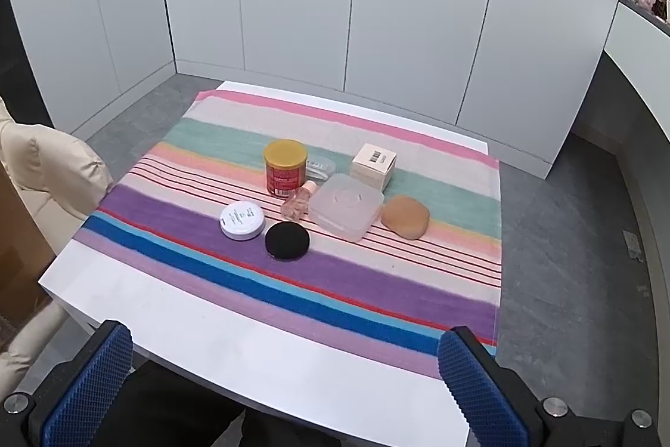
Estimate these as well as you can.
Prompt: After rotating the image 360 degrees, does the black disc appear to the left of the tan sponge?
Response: yes

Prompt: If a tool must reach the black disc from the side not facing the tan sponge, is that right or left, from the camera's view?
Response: left

